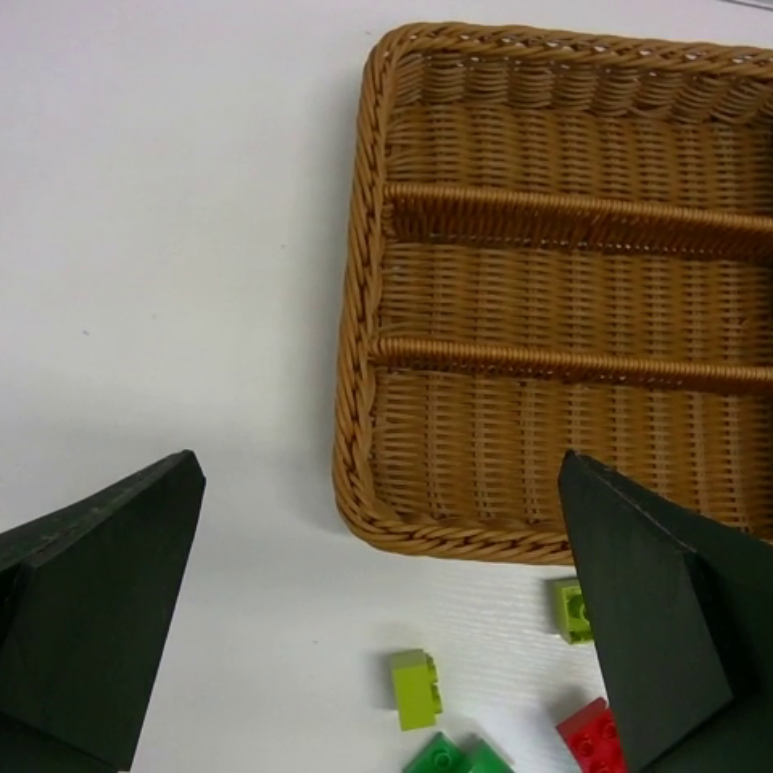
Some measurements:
Measured against the brown wicker tray @ (635, 250), the yellow-green brick @ (413, 669) falls to the left in the image.
Vertical direction of the yellow-green brick @ (413, 669) from the brown wicker tray @ (635, 250) in the frame: down
